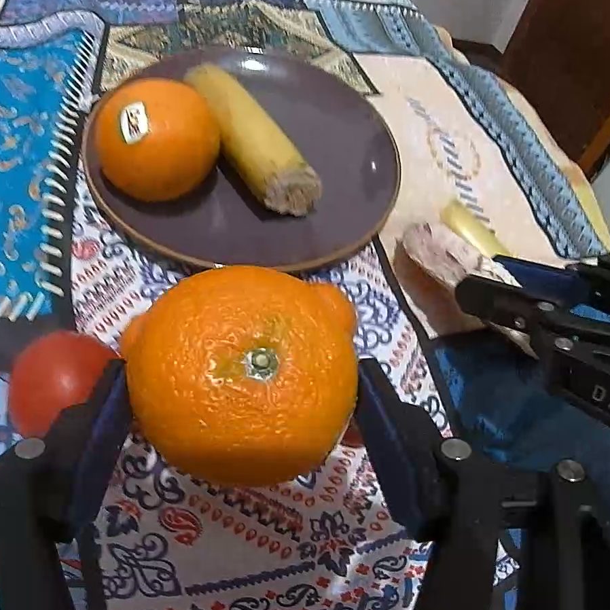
Q1. Planning a pinch grasp on the orange seen at (x=155, y=132): how wide is it?
[A] 0.062 meters
[B] 0.295 meters
[C] 0.135 meters
A1. [A] 0.062 meters

Q2. Which of the red tomato seen at (x=57, y=371) and the orange seen at (x=155, y=132) is at the greater distance from the camera?
[A] the red tomato
[B] the orange
A2. [B] the orange

